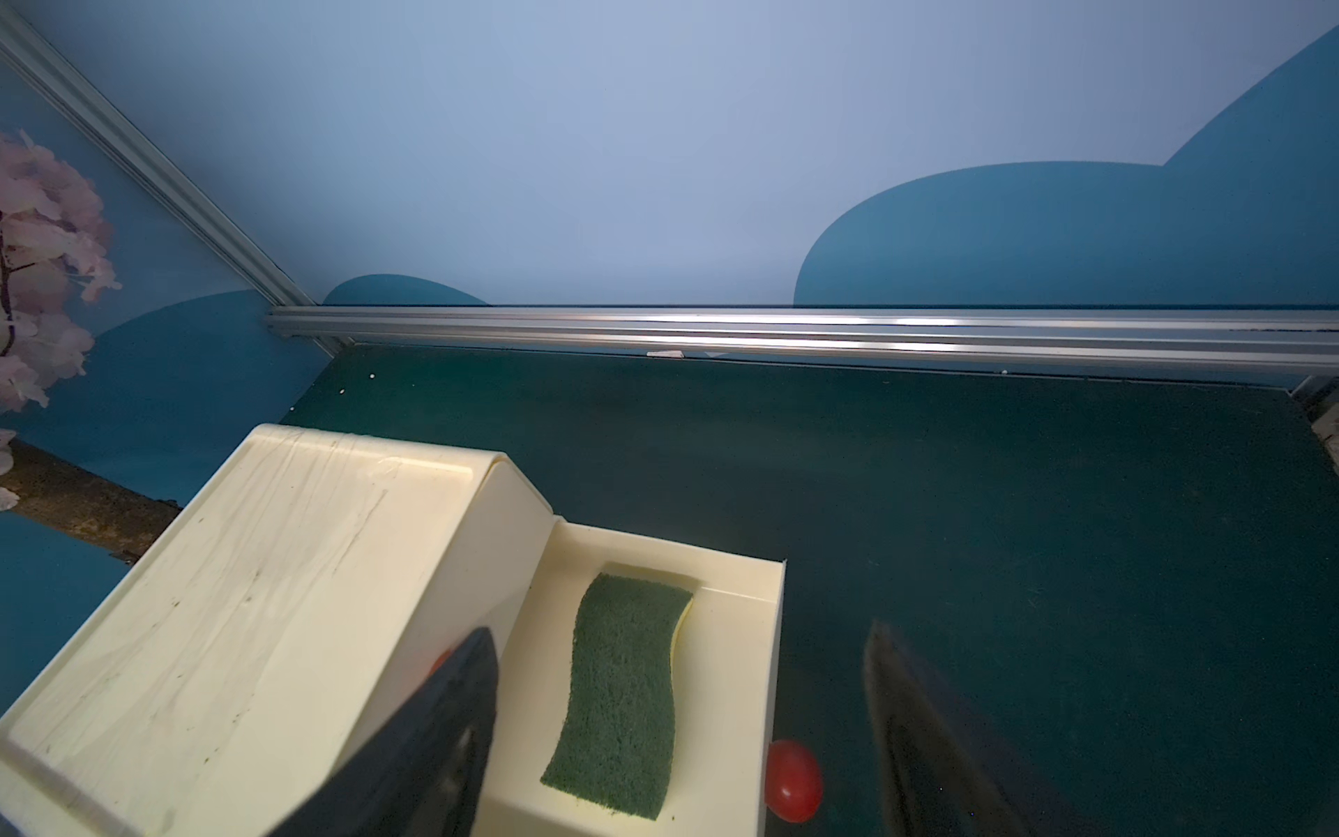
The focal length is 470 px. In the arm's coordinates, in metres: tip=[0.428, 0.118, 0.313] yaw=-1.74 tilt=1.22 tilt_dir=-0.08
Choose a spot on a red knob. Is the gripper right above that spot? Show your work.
Red knob: pixel (795, 778)
Where the gripper would land: (767, 780)
Gap right in the image ≈ 0.014 m
Gap up in the image ≈ 0.000 m
Image right, in the arm's axes = (cos(yaw), sin(yaw)) = (cos(-1.74), sin(-1.74)) = (-0.168, -0.986)
Image up, in the arm's axes = (-sin(yaw), cos(yaw)) = (0.986, -0.168)
Move = gap right · image right + gap up · image up = 0.014 · (-0.168, -0.986) + 0.000 · (0.986, -0.168) = (-0.002, -0.014) m
Target = tip + move = (0.428, 0.118) + (-0.002, -0.014) = (0.426, 0.104) m
Length of the move = √((-0.002)² + (-0.014)²) = 0.014 m
Lined up (within 0.02 m)? 0.014 < 0.02, so yes
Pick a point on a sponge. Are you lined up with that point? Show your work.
Sponge: pixel (624, 688)
Where the gripper would land: (767, 780)
Gap right in the image ≈ -0.079 m
Gap up in the image ≈ 0.042 m
Image right, in the arm's axes = (cos(yaw), sin(yaw)) = (cos(-1.74), sin(-1.74)) = (-0.168, -0.986)
Image up, in the arm's axes = (-sin(yaw), cos(yaw)) = (0.986, -0.168)
Move = gap right · image right + gap up · image up = -0.079 · (-0.168, -0.986) + 0.042 · (0.986, -0.168) = (0.055, 0.071) m
Target = tip + move = (0.428, 0.118) + (0.055, 0.071) = (0.483, 0.189) m
Length of the move = √(0.055² + 0.071²) = 0.090 m
Lined up (within 0.02 m)? 0.090 ≥ 0.02, so no
